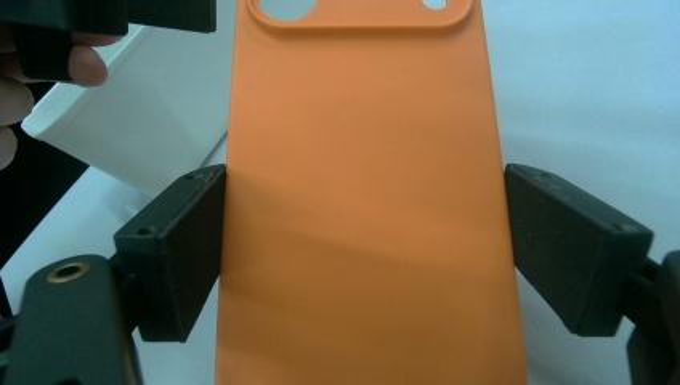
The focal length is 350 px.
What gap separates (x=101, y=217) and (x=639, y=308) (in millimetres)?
387

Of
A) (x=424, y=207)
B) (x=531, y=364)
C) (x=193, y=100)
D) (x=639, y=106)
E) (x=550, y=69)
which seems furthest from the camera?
(x=193, y=100)

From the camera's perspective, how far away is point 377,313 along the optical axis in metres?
0.077

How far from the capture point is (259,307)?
79 mm

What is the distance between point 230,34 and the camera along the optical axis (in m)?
0.263

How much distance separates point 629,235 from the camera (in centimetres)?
6.1

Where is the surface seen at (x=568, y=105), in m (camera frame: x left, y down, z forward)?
(-0.098, -0.038, 0.147)

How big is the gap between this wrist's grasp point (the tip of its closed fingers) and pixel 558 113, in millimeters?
102

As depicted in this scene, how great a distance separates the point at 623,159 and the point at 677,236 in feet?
0.105

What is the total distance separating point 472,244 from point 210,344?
154 mm

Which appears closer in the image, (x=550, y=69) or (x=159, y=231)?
(x=159, y=231)

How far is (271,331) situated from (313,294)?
0.040 ft

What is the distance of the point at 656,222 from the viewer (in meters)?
0.110

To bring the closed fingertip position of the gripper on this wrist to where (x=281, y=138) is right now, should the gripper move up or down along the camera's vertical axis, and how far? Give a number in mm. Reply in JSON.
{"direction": "up", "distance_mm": 22}

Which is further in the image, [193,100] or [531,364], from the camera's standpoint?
[193,100]

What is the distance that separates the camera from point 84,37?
146mm

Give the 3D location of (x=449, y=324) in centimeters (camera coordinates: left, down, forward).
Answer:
(-2.4, 2.9, 7.6)

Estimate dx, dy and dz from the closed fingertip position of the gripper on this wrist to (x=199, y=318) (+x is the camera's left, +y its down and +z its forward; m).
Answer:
(0.086, 0.061, 0.081)

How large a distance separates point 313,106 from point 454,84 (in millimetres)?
36

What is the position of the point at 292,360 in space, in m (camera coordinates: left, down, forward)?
(0.010, 0.037, 0.076)

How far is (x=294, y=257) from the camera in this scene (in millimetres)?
81

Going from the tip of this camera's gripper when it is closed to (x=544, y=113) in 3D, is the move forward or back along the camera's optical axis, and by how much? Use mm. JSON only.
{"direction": "forward", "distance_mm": 39}

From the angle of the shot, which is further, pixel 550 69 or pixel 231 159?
pixel 550 69

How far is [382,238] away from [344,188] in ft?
0.049

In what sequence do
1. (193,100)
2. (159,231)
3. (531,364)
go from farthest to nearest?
(193,100)
(531,364)
(159,231)

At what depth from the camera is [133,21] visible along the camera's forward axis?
0.144m

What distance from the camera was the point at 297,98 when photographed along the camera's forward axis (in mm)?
87
